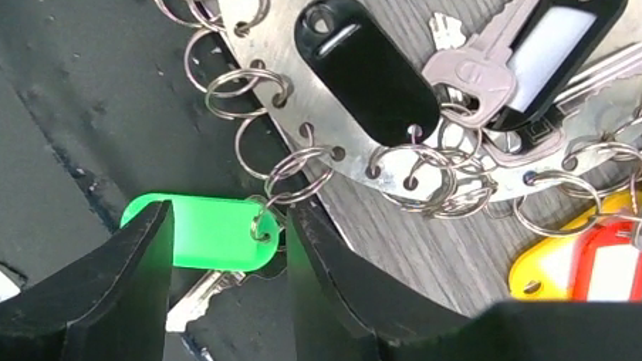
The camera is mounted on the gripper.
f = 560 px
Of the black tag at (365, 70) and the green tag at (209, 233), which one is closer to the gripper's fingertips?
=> green tag
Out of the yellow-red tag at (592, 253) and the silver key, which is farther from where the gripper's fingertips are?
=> yellow-red tag
